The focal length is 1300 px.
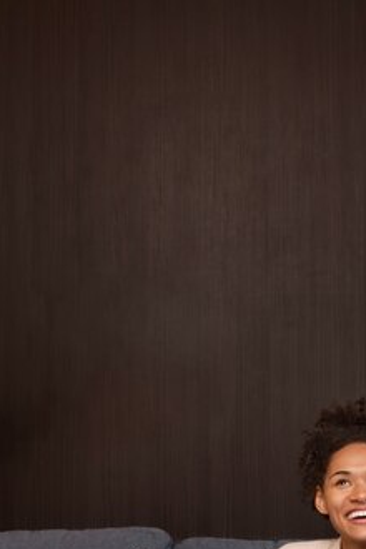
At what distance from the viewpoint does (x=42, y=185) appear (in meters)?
3.65

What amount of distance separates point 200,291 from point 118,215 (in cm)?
31

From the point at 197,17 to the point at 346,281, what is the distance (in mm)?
867

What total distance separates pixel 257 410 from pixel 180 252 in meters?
0.48

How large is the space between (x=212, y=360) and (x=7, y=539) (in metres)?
0.86

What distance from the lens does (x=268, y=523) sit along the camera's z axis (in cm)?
346

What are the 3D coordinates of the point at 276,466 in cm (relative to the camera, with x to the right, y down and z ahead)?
(25, 52, 348)

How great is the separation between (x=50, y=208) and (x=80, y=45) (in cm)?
48

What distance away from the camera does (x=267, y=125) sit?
11.9 ft

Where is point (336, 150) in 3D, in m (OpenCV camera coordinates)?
(0.43, -0.34, 3.62)

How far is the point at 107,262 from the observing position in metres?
3.60

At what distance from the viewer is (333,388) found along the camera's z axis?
350 cm

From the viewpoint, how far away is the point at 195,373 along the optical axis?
354cm

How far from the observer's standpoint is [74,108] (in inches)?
145

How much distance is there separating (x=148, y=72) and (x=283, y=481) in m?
1.21

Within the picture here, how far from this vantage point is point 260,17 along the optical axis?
370 cm

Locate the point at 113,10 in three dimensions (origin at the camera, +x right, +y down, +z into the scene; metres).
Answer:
(-0.19, -0.75, 3.73)

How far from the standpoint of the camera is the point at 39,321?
3.60 metres
